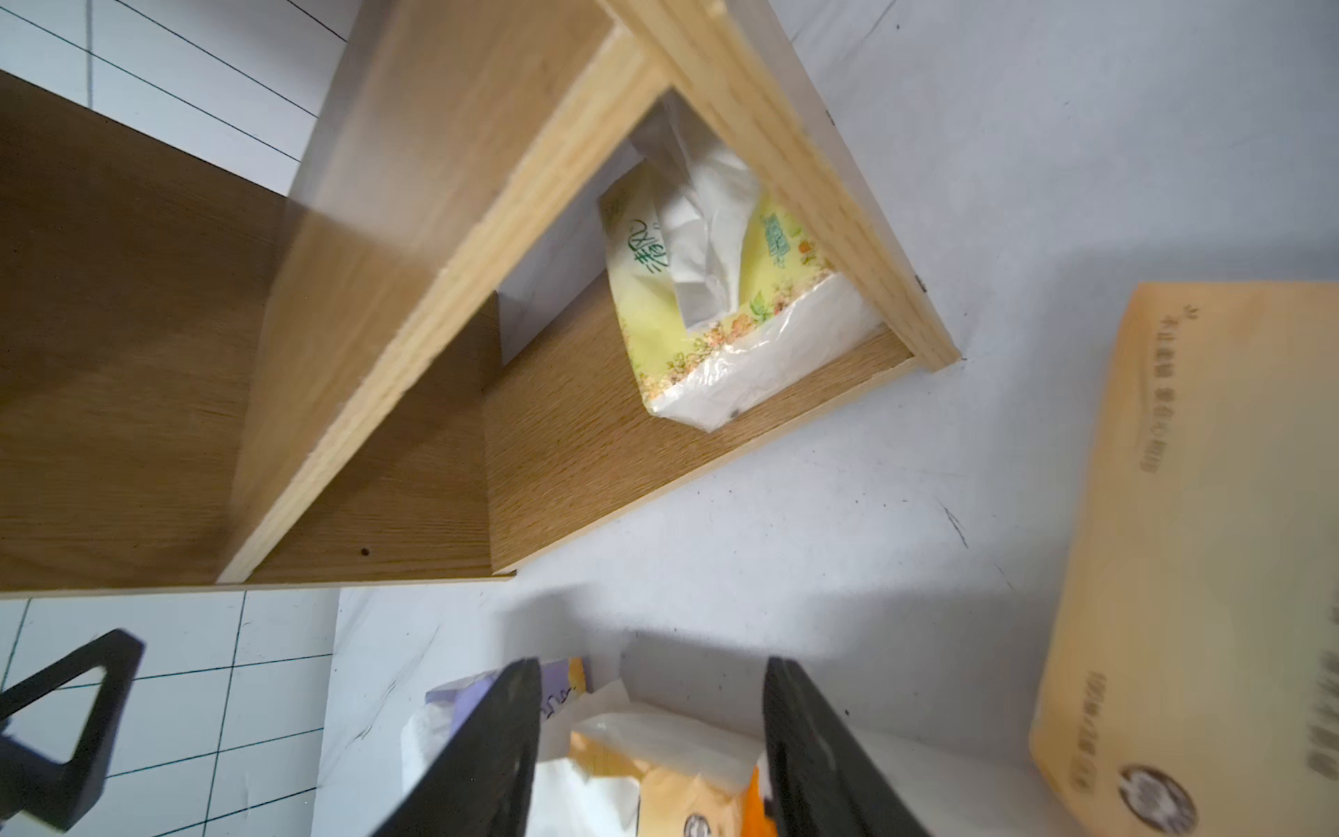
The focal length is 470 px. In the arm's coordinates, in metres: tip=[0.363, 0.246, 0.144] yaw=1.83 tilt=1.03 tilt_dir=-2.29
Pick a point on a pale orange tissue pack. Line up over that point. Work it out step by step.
Pale orange tissue pack: at (1188, 704)
Going straight down, the gripper lands at: (877, 642)
Gap right in the image ~ 0.078 m
Gap up in the image ~ -0.002 m
Image right, in the arm's axes = (cos(yaw), sin(yaw)) = (cos(1.83), sin(1.83)) = (-0.256, 0.967)
Image up, in the arm's axes = (-sin(yaw), cos(yaw)) = (-0.967, -0.256)
Move = gap right * image right + gap up * image up = 0.078 * (-0.256, 0.967) + (-0.002) * (-0.967, -0.256) = (-0.018, 0.076) m
Goal = tip + move = (0.363, 0.246) + (-0.018, 0.076) = (0.345, 0.322) m
Length of the move = sqrt((-0.018)**2 + 0.076**2) = 0.078 m
Lined up before the move (within 0.02 m)? 0.078 >= 0.02, so no
